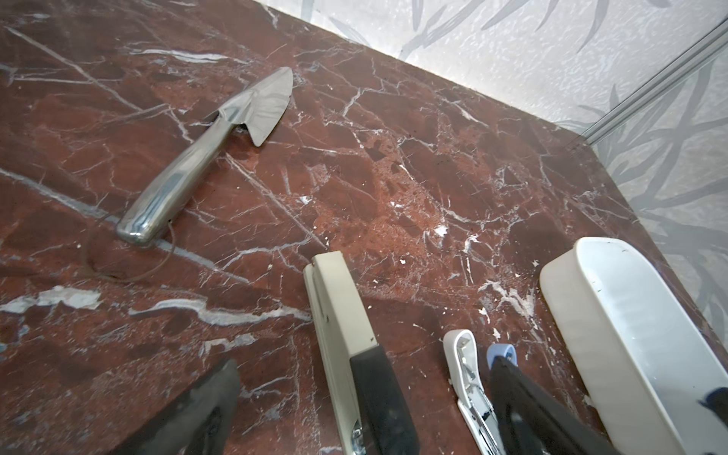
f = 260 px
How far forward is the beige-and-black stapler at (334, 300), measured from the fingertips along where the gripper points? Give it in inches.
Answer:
3.4
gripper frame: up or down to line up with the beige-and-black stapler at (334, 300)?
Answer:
down
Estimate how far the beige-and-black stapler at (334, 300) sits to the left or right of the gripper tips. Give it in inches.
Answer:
left: 0.7
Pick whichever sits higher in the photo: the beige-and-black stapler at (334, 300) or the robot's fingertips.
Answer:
the beige-and-black stapler at (334, 300)
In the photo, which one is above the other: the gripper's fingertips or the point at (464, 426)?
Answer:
the gripper's fingertips
